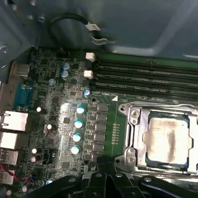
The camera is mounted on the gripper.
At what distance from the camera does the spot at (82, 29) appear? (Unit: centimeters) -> 15.5 cm, roughly.
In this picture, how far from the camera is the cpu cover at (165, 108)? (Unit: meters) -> Close to 0.175 m.
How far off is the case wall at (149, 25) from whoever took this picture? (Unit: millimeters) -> Roughly 142 mm.
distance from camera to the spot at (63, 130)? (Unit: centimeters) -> Roughly 17.4 cm.
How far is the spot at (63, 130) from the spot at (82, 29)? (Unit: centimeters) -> Estimated: 10.4 cm.
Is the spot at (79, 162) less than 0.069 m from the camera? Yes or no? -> No.
